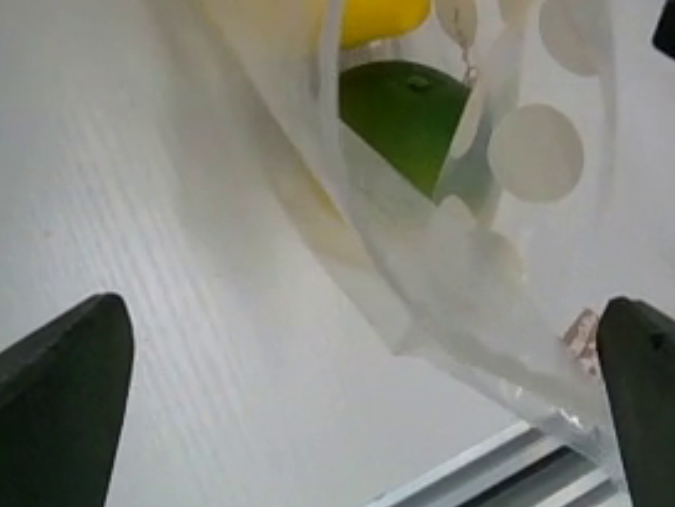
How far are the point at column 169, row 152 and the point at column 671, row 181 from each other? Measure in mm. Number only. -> 261
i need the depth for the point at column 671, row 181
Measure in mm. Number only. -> 486
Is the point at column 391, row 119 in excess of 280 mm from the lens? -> yes
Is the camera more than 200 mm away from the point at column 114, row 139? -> yes
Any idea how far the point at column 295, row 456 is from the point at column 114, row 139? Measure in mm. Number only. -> 153
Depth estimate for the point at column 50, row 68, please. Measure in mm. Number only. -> 351
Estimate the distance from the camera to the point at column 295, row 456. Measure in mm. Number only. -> 416
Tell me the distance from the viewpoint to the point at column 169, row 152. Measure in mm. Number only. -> 374
